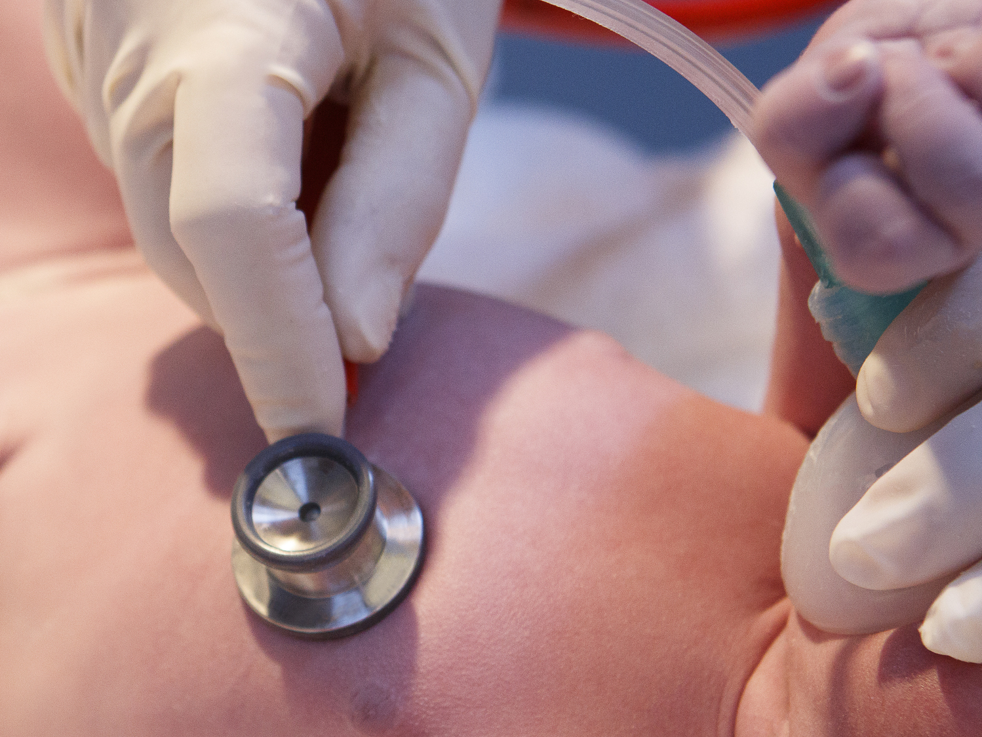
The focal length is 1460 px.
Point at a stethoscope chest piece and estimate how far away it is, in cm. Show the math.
Position in the image: (322, 538)
Edge pixels: (276, 443), (369, 626)
Apparent span = √((369 - 276)² + (626 - 443)²) = 205 px
Real span ≈ 3.1 cm
Distance from the camera = focal length × real span / apparent span = 1460 × 3.1 / 205 = 22.1 cm
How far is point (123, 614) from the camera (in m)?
0.24
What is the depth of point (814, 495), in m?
0.21
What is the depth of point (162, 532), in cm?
24.1
